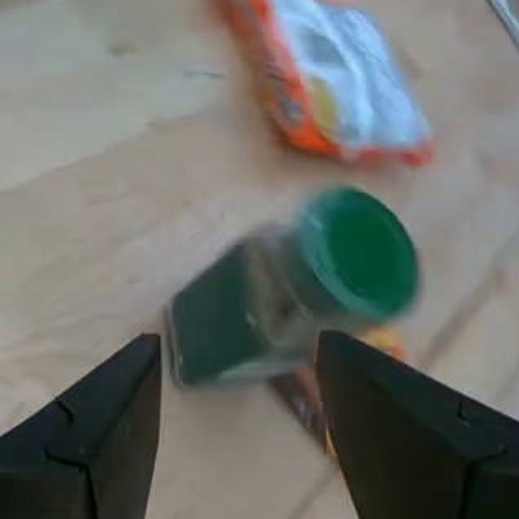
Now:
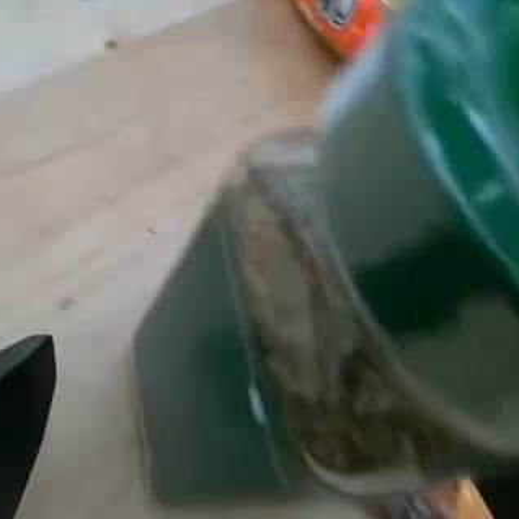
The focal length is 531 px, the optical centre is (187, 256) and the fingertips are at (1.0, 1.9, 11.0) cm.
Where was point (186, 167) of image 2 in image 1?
[195, 208]
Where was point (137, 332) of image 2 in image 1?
[174, 301]
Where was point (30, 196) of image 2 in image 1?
[107, 219]
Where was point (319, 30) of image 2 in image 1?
[279, 125]
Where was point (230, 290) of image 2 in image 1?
[243, 280]
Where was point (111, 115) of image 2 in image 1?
[152, 172]
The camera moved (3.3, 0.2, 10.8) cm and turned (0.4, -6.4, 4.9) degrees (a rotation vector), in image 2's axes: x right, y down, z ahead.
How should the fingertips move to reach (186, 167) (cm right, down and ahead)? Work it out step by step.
Match in image 1: (195, 208)
Lens distortion: small
Without the rotation = (195, 208) rotated by (-0.4, 6.4, -4.9) degrees = (251, 208)
Shift in x = 251 - 186 = 65 px
Pixels from centre = 251 - 187 = 64 px
Depth = (focal length * move right - pixels from centre * move ahead) / shift = (531 * 3.3 - 64 * 10.8) / 65 = (1752.3 - 691.2) / 65 = 1061.1 / 65 = 16.3 cm
Right of the camera = (x - centre x) * depth / focal length = (186 - 187) * 16.3 / 531 = 0.0 cm
Down from the camera = (y - centre y) * depth / focal length = (167 - 256) * 16.3 / 531 = -2.7 cm
Offset = (right, down, depth) - fingertips = (0.0, -2.7, 16.3) - (1.0, 1.9, 11.0) = (-1.0, -4.6, 5.3) cm
Between the fingers? no
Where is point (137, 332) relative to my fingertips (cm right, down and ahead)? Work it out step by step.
Match in image 1: (174, 301)
Lens distortion: small
Without the rotation = (174, 301) rotated by (-0.4, 6.4, -4.9) degrees = (237, 303)
Shift in x = 237 - 137 = 100 px
Pixels from centre = 237 - 187 = 50 px
Depth = (focal length * move right - pixels from centre * move ahead) / shift = (531 * 3.3 - 50 * 10.8) / 100 = (1752.3 - 540) / 100 = 1212.3 / 100 = 12.1 cm
Right of the camera = (x - centre x) * depth / focal length = (137 - 187) * 12.1 / 531 = -1.1 cm
Down from the camera = (y - centre y) * depth / focal length = (332 - 256) * 12.1 / 531 = 1.7 cm
Offset = (right, down, depth) - fingertips = (-1.1, 1.7, 12.1) - (1.0, 1.9, 11.0) = (-2.1, -0.2, 1.1) cm
Between the fingers? maybe
